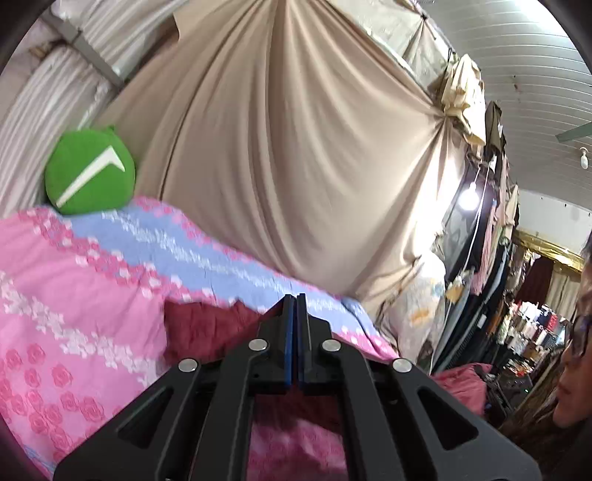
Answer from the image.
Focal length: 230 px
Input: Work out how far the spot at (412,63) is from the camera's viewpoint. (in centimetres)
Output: 71.3 centimeters
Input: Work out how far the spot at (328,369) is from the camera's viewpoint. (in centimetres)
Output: 7.1 centimeters
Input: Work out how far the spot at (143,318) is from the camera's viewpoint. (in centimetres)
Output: 36.1 centimeters
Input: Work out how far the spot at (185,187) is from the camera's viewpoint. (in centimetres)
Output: 70.8 centimeters
